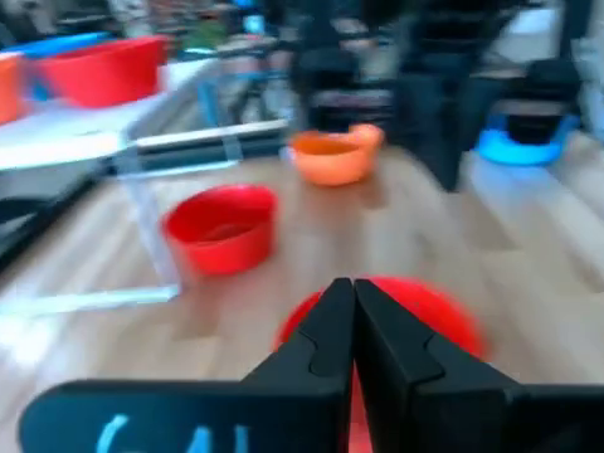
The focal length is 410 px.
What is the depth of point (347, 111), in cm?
29.7
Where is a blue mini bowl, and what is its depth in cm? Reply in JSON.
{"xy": [498, 149], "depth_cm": 50.0}
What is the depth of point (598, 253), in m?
0.35
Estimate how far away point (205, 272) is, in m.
0.39
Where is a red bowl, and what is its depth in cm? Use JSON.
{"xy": [219, 224], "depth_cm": 44.9}
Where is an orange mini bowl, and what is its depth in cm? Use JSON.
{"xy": [336, 170], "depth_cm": 49.8}
